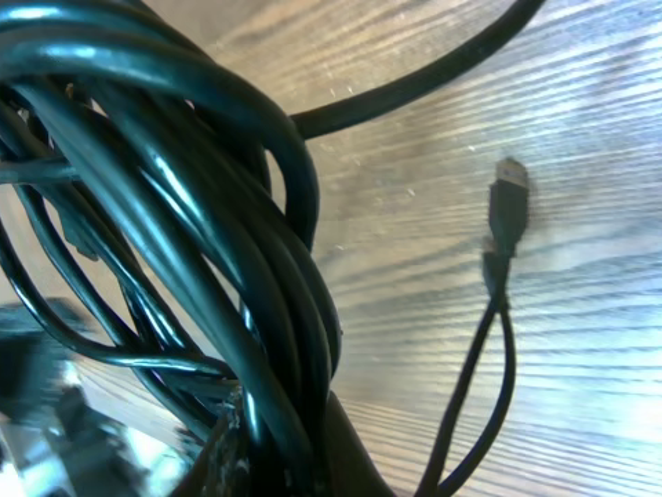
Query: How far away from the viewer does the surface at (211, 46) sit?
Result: Around 32.1 cm.
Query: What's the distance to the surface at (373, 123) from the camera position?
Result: Approximately 26.1 cm.
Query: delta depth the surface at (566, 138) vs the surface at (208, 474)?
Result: Around 14.5 cm, I think.
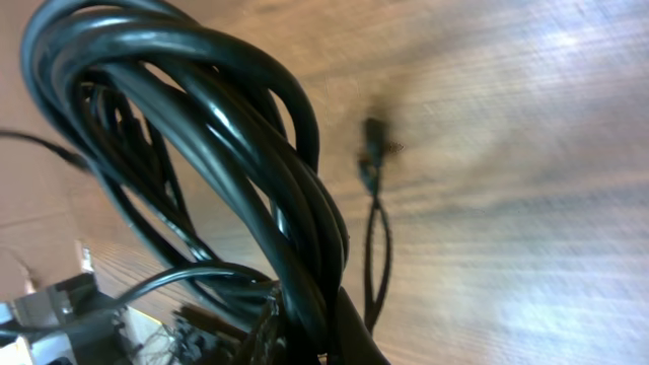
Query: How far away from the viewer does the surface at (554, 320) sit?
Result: Around 21.0 cm.
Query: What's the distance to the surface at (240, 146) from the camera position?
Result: Approximately 6.3 cm.
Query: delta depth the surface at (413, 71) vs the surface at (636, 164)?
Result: Around 5.6 cm, I think.
